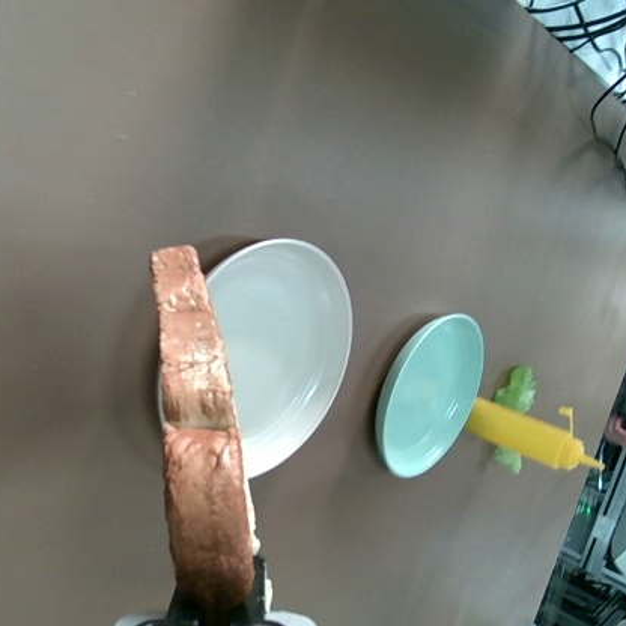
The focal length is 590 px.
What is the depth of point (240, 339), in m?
0.464
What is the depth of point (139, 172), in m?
0.367
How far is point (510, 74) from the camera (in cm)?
61.6
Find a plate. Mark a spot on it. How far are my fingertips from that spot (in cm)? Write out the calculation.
Where the fingertips would meet: at (222, 587), depth ≈ 16.4 cm
Plate: at (432, 382), depth ≈ 70.5 cm
Ahead = object depth - fingertip depth = 70.5 - 16.4 = 54.1 cm
Right of the fingertips ≈ 22.0 cm
Down from the fingertips ≈ -4.3 cm
Total distance = √(ahead² + right² + down²) = √(54.1² + 22.0² + (-4.3)²) = 58.6 cm
